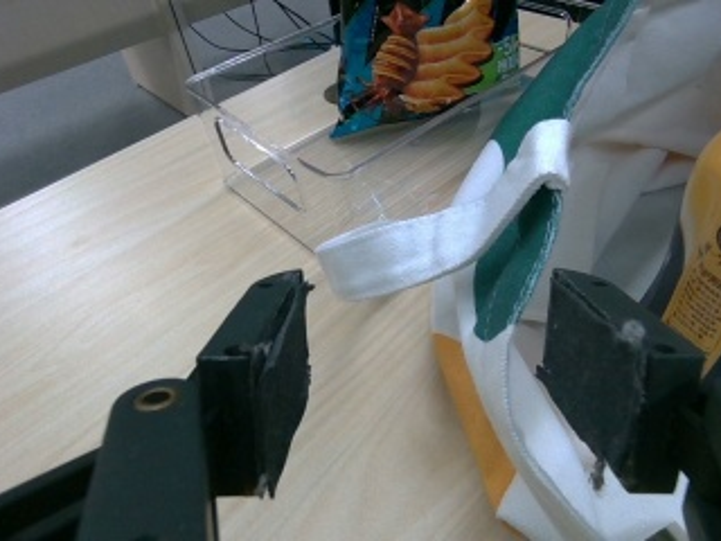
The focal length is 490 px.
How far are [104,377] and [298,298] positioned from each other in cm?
21.0

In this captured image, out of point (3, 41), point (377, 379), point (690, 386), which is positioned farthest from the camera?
point (3, 41)

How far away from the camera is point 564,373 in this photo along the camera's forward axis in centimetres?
9.4

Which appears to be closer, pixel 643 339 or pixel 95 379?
pixel 643 339

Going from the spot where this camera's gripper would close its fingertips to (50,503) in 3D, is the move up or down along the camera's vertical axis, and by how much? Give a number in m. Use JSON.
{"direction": "down", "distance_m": 0.022}

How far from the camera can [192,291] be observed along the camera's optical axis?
29.5cm

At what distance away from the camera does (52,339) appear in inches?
11.06

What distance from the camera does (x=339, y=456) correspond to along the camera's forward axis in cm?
21.7

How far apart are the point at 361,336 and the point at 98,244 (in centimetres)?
19.6

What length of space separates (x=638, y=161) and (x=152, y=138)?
37.2 cm

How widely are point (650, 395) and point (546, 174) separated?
0.067 m

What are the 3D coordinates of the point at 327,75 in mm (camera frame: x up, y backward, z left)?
(164, -412, 27)

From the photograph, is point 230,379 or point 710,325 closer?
point 230,379

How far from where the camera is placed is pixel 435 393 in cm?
23.3

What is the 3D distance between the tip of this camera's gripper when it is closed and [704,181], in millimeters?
92

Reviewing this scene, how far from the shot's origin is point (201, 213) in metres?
0.345

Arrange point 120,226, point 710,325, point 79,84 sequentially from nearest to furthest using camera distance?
1. point 710,325
2. point 120,226
3. point 79,84

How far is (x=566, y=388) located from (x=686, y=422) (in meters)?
0.027

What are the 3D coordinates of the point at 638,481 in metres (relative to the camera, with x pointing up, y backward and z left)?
(-0.033, -0.074, -0.044)

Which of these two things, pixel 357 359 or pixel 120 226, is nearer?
pixel 357 359

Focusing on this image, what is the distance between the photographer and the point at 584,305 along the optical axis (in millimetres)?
86

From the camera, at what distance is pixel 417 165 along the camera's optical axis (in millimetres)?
271

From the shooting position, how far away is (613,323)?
0.078 metres

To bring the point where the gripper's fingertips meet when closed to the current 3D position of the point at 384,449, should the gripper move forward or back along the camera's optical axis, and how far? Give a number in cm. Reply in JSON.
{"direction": "forward", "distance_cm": 10.4}

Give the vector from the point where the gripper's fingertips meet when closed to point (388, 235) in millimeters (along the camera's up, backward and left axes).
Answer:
(19, -51, 7)

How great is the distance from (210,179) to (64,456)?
0.209 metres

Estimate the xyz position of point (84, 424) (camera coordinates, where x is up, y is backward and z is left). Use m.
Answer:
(-0.074, -0.242, 0.132)
